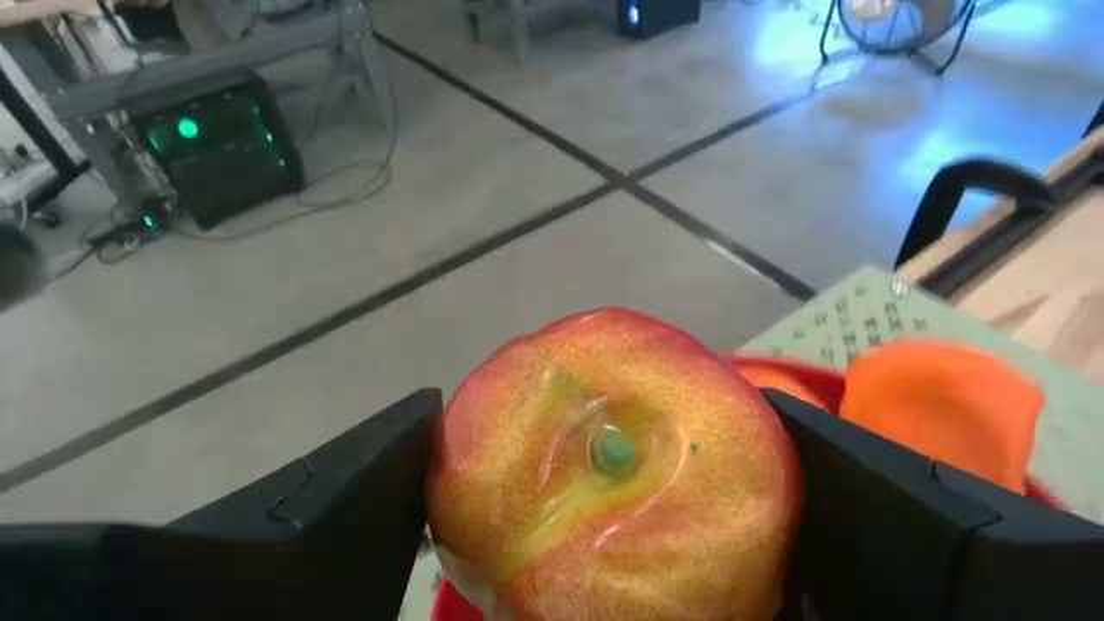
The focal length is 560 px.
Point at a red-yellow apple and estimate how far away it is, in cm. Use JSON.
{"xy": [614, 473], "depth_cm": 8.0}
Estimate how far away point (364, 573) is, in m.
0.071
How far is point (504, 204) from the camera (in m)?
2.335
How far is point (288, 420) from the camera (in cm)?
163.4
